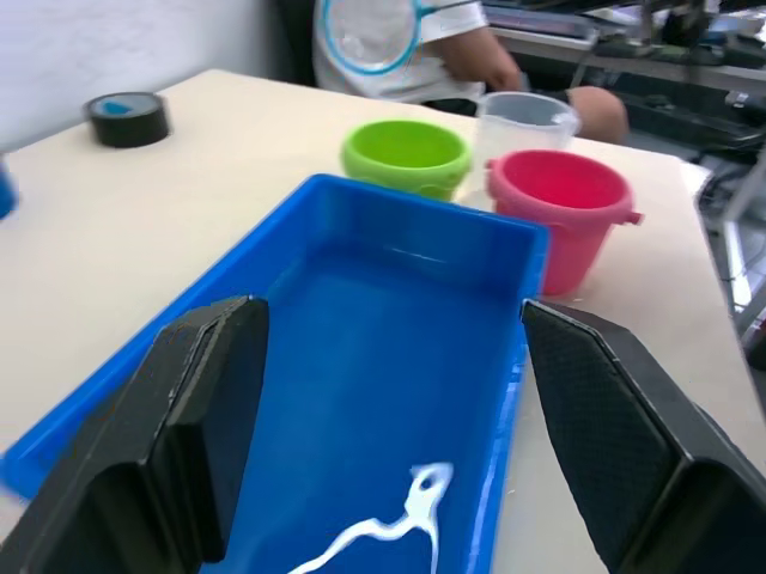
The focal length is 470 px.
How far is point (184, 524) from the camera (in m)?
0.061
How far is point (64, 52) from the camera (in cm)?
59.8
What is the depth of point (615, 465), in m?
0.065
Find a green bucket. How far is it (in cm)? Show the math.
Position in the image: (381, 146)
Edge pixels: (346, 140), (468, 170)
Apparent size = √((468 - 346)² + (170 - 140)²) = 126 px
True size ≈ 10.5 cm
Depth = focal length × true size / apparent size = 470 × 10.5 / 126 = 39.2 cm
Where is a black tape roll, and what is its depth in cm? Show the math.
Position in the image: (128, 118)
Edge pixels: (93, 126), (164, 112)
Apparent size = √((164 - 93)² + (126 - 112)²) = 72 px
True size ≈ 8.2 cm
Depth = focal length × true size / apparent size = 470 × 8.2 / 72 = 53.5 cm
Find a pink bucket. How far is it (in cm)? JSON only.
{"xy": [583, 188], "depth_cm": 38.5}
